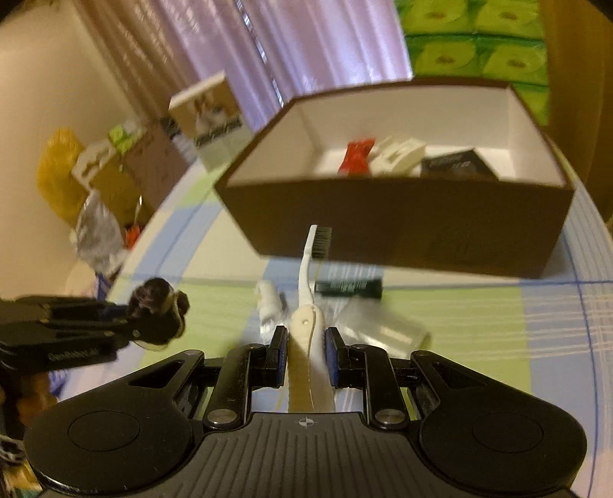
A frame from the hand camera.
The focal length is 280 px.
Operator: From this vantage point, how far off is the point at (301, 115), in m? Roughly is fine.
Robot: About 0.43 metres
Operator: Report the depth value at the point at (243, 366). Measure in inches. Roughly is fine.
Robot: About 3 inches
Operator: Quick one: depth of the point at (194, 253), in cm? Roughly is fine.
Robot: About 43 centimetres
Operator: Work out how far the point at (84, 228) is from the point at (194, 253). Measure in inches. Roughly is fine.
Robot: About 35 inches
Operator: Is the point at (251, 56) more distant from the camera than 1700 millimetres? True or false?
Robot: False
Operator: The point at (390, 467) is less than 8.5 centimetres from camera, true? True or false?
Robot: True
